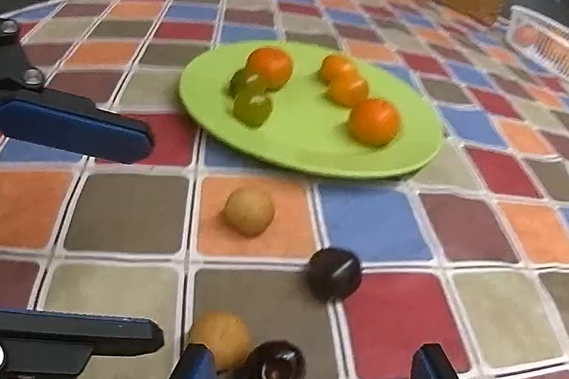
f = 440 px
The glossy dark plum at pixel 332,268 less wide than 4 centimeters? Reply YES or NO. Answer: YES
Do you think the white basket or the glossy dark plum at pixel 332,268 is closer to the camera? Answer: the glossy dark plum
From the white basket at pixel 538,37, how far is the green plate at pixel 304,136? Answer: approximately 66.6 centimeters
